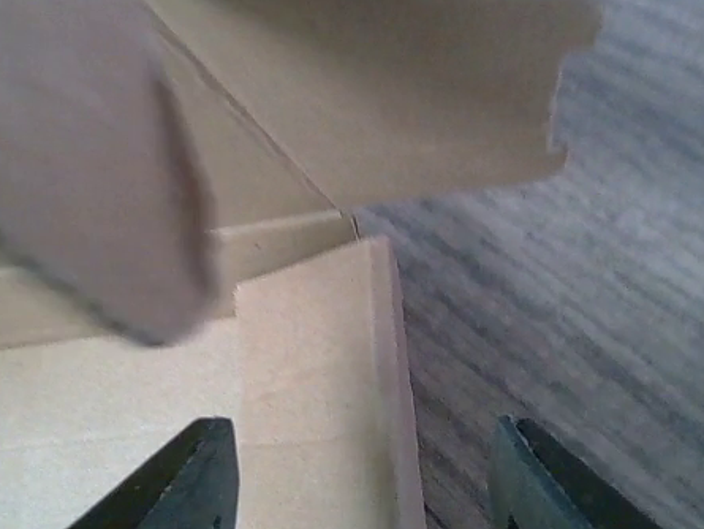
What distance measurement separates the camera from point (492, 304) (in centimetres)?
17.7

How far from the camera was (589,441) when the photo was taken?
0.530 feet

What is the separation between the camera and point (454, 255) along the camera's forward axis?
0.183m

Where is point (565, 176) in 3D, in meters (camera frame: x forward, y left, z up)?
(0.182, -0.063, 0.026)

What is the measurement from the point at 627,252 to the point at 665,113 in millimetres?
45

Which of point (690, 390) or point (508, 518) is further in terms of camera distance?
point (690, 390)

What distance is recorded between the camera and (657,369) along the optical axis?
162mm

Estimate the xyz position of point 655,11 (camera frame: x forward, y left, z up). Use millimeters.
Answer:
(190, -96, 80)

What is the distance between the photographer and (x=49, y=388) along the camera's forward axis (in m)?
0.201

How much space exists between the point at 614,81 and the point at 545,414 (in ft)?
0.336

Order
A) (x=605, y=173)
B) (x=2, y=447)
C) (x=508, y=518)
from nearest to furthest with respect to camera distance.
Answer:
(x=508, y=518), (x=605, y=173), (x=2, y=447)

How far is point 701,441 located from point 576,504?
4.19 inches

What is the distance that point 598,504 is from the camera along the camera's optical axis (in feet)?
0.225

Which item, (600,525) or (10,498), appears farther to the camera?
(10,498)

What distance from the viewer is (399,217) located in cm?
19.1

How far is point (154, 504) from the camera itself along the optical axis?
0.070m

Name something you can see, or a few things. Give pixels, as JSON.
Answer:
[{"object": "side wall", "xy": [307, 390]}]

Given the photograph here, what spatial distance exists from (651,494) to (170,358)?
13.9 cm
